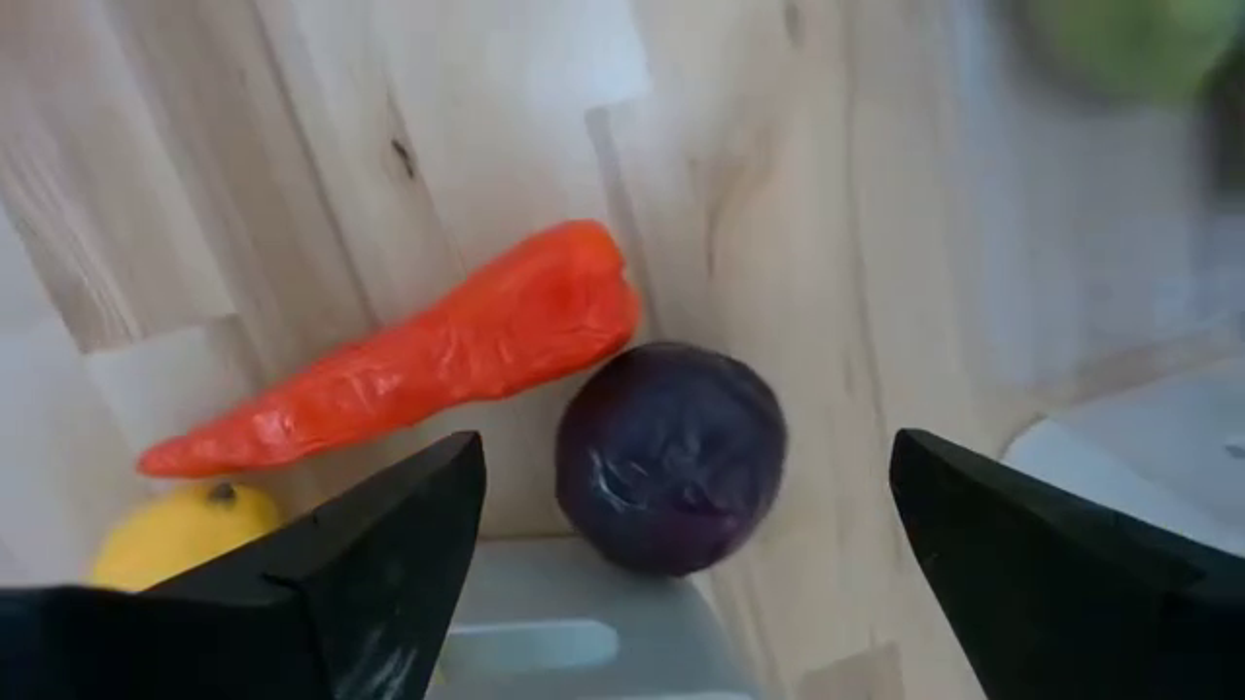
Suppose wrapping paper unrolled sideways across the frame reached the dark purple round fruit near column 670, row 457 first and the yellow lemon second. Which edge, left or right, did it start at?
right
To push the orange carrot off the farther of the photo's left and right edges, which side of it do I poke, right or left?
left
To give the orange carrot more sideways clearance from the yellow lemon, which way should the orange carrot be slid in the image, right or left?
right
If you crop this photo a little at a time from the top edge, which of the yellow lemon or the orange carrot gets cut off first?
the orange carrot
Looking from the bottom of the picture upward, is the yellow lemon seen earlier than the orange carrot?
yes
